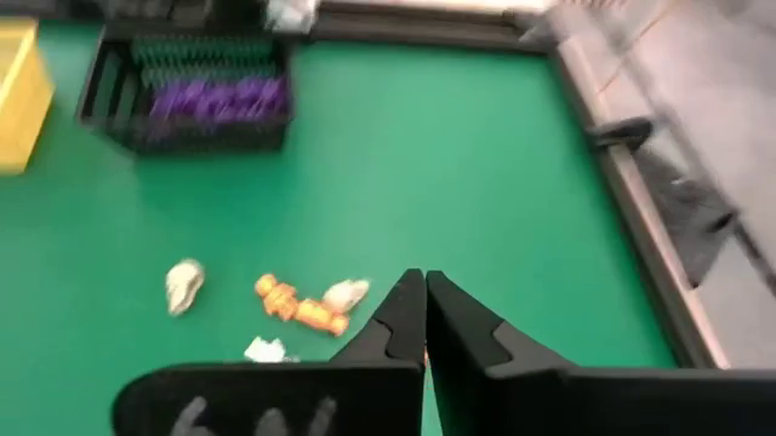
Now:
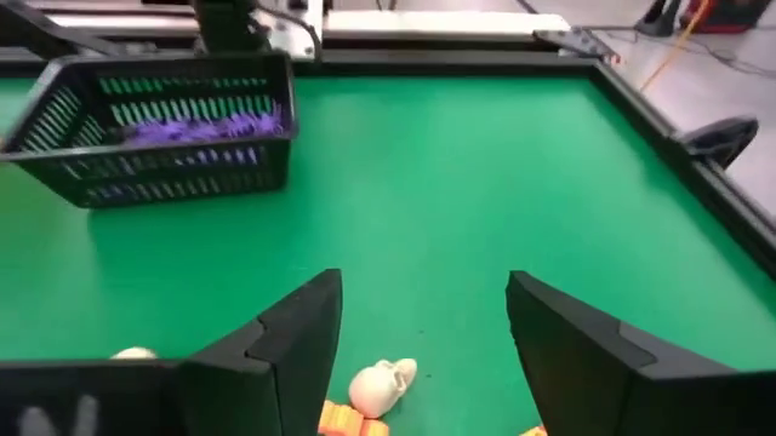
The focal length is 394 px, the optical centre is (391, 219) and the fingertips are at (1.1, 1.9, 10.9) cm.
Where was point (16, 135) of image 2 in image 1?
[85, 99]
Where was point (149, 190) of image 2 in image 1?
[180, 148]
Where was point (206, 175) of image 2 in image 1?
[224, 139]
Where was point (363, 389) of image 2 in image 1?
[333, 297]
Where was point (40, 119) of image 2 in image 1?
[98, 82]
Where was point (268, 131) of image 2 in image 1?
[270, 99]
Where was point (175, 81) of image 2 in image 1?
[198, 50]
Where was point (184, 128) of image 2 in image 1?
[203, 90]
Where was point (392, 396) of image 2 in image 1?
[351, 302]
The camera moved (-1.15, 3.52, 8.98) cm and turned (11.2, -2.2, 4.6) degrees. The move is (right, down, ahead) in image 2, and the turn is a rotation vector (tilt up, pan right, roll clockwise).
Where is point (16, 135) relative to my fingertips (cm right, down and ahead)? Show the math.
Match in image 1: (85, 99)
Lens distortion: small
With the camera's turn undone = (85, 99) rotated by (-11.2, 2.2, -4.6) degrees = (113, 204)
Shift in x = 113 - 16 = 97 px
Pixels from centre = 113 - 391 = -278 px
Depth = (focal length * move right - pixels from centre * move ahead) / shift = (394 * (-1.15) - (-278) * 8.98) / 97 = (-453.1 - (-2496.44)) / 97 = 2043.34 / 97 = 21.1 cm
Right of the camera ≈ -20.4 cm
Down from the camera ≈ -4.6 cm
Offset = (right, down, depth) - fingertips = (-20.4, -4.6, 21.1) - (1.1, 1.9, 10.9) = (-21.5, -6.5, 10.2) cm
If I closed now, would that point be between the fingertips? no
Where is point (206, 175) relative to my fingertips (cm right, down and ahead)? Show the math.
Match in image 1: (224, 139)
Lens distortion: small
With the camera's turn undone = (224, 139) rotated by (-11.2, 2.2, -4.6) degrees = (242, 230)
Shift in y = 230 - 175 = 55 px
Pixels from centre = 230 - 219 = 11 px
Depth = (focal length * move down - pixels from centre * move ahead) / shift = (394 * 3.52 - 11 * 8.98) / 55 = (1386.88 - 98.78) / 55 = 1288.1 / 55 = 23.4 cm
Right of the camera = (x - centre x) * depth / focal length = (206 - 391) * 23.4 / 394 = -11.0 cm
Down from the camera = (y - centre y) * depth / focal length = (175 - 219) * 23.4 / 394 = -2.6 cm
Offset = (right, down, depth) - fingertips = (-11.0, -2.6, 23.4) - (1.1, 1.9, 10.9) = (-12.1, -4.5, 12.5) cm
If I closed now, would that point be between the fingertips? no
